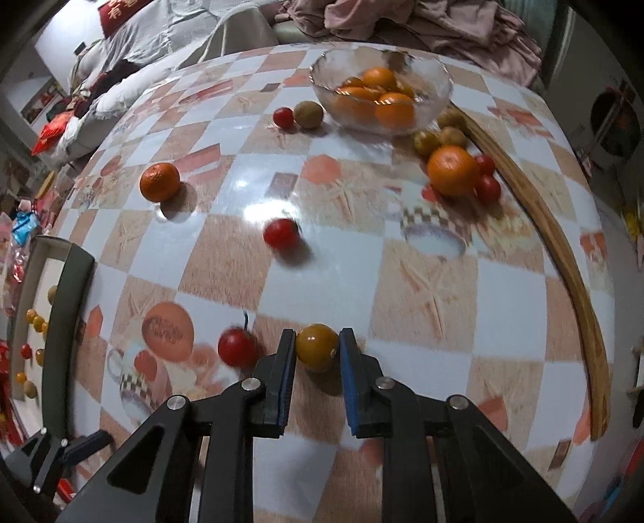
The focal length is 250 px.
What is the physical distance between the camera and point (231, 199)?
17.8cm

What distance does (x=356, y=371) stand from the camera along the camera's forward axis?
3.21 inches

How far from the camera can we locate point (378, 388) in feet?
0.234

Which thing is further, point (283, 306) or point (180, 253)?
point (180, 253)

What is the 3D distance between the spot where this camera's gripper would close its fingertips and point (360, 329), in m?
0.025

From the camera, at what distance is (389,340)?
13.0 centimetres

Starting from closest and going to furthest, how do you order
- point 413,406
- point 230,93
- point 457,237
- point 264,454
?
point 413,406
point 264,454
point 457,237
point 230,93

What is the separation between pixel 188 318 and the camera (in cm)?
14.9

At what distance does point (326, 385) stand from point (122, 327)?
0.549 ft

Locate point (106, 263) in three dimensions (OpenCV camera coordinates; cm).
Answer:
(-20.9, -1.1, 18.1)

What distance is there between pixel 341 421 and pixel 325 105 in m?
0.222

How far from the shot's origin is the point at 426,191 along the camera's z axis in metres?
0.158

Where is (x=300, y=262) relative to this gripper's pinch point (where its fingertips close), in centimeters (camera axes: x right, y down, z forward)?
(-1.0, -4.4, 2.3)

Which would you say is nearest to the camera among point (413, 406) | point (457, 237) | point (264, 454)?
point (413, 406)

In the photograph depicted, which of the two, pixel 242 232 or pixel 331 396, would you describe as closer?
pixel 331 396

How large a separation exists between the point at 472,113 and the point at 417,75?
0.073 m

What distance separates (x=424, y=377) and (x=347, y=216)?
11.1 centimetres

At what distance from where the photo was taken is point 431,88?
6.79 inches

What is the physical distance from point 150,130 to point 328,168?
0.294 m

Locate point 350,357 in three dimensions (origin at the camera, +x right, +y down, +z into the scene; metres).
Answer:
(0.013, 0.032, 0.091)

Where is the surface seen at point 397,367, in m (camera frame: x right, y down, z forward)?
(0.045, 0.051, 0.124)

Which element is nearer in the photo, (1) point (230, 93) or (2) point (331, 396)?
(2) point (331, 396)

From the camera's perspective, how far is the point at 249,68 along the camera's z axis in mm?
271

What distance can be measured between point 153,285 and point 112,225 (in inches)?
4.70

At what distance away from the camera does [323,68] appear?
171mm

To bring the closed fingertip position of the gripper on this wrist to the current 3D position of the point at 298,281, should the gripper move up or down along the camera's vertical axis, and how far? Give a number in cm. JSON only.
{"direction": "up", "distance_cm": 3.2}

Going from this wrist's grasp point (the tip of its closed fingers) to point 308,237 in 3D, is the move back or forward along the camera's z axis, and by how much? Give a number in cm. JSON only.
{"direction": "forward", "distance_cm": 2.8}
